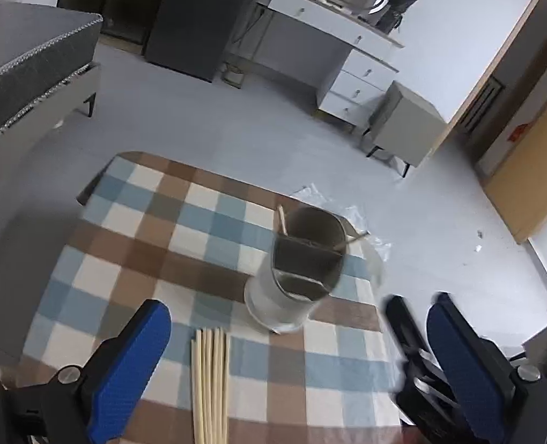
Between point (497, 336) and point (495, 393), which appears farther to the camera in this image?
point (497, 336)

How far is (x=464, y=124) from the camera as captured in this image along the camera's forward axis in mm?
3765

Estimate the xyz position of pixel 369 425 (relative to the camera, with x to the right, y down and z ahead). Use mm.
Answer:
(146, 324, 436)

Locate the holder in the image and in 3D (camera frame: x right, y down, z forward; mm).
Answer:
(298, 275), at (37, 79, 487)

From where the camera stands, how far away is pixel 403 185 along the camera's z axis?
1.968 meters

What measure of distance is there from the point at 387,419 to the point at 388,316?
0.385 metres

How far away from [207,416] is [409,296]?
107.6 centimetres

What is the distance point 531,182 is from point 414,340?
2996 mm

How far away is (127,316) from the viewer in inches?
16.69

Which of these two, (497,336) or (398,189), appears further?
(398,189)

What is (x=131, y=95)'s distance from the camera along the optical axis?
4.746ft

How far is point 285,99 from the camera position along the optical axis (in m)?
2.122

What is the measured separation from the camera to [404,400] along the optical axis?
0.526ft

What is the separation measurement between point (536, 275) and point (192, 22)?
120.22 inches

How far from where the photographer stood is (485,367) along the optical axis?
0.240 ft

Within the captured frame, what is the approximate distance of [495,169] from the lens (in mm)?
2770

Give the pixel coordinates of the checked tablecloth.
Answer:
[169, 237]

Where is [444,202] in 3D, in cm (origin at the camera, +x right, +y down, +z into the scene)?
(117.8, -13.1, 207.4)

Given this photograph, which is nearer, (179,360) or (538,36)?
(179,360)
